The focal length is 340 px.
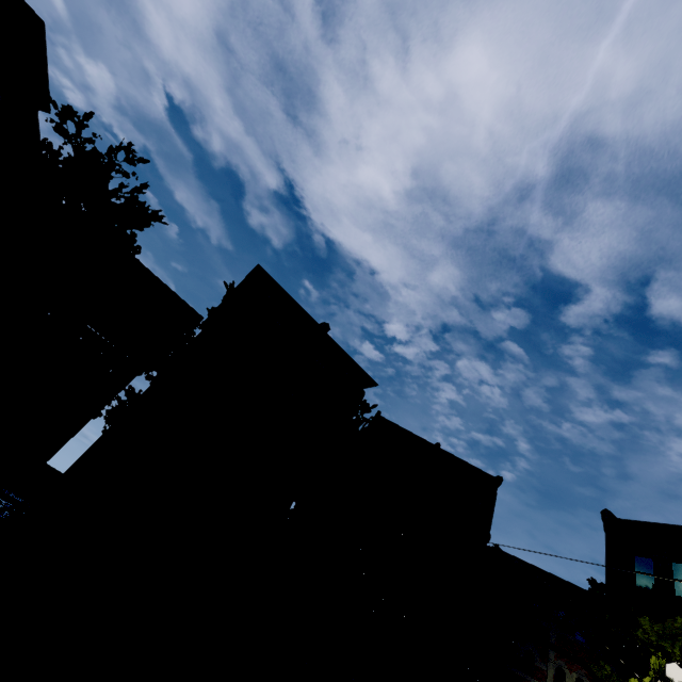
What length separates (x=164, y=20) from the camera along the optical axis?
7738cm

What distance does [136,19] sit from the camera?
75.2m

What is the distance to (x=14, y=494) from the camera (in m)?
10.4

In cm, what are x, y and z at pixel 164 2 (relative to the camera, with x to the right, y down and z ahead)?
(-3950, -7578, 7638)

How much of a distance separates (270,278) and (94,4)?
95185 millimetres

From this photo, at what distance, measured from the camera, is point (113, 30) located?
243ft

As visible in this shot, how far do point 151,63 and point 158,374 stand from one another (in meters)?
98.6

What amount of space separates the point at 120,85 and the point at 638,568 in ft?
372

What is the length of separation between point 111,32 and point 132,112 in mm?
15030

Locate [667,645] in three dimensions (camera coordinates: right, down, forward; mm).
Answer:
(15250, 14205, 15922)

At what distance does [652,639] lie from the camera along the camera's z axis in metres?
16.1

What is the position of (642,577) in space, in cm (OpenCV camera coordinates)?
(1861, 1459, 2108)

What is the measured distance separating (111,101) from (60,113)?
90.8 meters

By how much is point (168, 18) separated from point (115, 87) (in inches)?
797

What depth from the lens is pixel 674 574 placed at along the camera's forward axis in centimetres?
2020

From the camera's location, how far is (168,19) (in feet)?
255

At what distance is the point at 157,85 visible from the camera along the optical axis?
79.7 metres

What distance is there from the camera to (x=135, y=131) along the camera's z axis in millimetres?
79500
